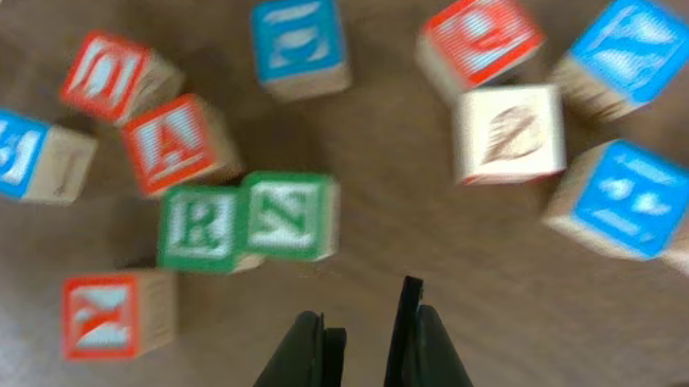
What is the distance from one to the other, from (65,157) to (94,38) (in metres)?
0.052

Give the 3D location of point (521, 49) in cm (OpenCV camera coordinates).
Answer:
(6.1, -5.0, 15.9)

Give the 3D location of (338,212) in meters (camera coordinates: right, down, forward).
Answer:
(-0.002, 0.007, 0.194)

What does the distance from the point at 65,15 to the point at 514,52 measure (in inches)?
8.03

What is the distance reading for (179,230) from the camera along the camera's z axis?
17.0 cm

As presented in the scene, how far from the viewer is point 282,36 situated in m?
0.171

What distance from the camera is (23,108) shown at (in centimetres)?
21.5

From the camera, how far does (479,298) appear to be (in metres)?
0.185

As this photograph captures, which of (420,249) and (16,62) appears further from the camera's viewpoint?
(16,62)

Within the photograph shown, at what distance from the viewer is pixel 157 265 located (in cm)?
20.2

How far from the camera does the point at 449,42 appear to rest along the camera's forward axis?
6.41 inches

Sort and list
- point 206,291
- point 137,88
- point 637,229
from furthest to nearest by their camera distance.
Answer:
point 206,291 > point 137,88 > point 637,229

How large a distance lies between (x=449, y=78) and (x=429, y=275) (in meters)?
0.077

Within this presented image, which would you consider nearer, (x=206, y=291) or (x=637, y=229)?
(x=637, y=229)

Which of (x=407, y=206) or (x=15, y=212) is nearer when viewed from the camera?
(x=407, y=206)

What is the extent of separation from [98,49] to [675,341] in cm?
24.6

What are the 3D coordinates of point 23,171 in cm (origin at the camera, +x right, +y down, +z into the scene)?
(-12.6, -0.8, 18.0)

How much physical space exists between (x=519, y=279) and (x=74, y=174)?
0.629 feet

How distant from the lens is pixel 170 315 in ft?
0.642

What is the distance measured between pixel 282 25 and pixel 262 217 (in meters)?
0.072

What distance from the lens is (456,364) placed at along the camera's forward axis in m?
0.070

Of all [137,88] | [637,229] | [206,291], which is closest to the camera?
[637,229]

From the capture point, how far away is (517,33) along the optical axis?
0.159 m
